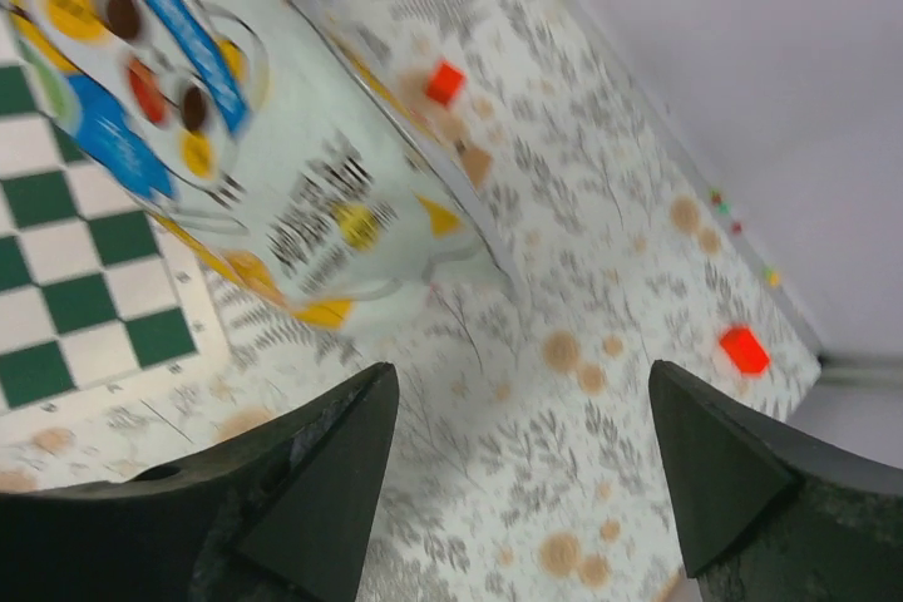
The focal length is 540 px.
1. Is the chessboard at (104, 325) left or right of the gripper, and by how much (centimetres)? No need to be exact. Say it as you would aloud.
twenty-nine centimetres left
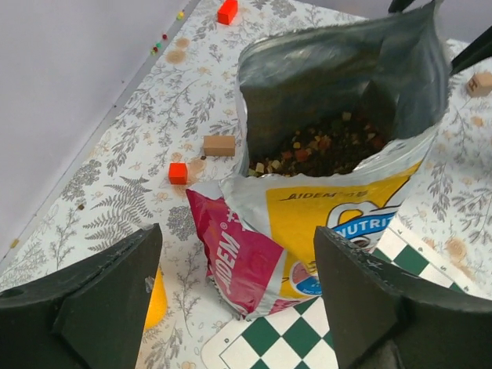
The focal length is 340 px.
2. Is the bag at (370, 66) left or right of the gripper, and by how much (centimetres)? No need to be exact. Say it as you would aloud.
twelve centimetres right
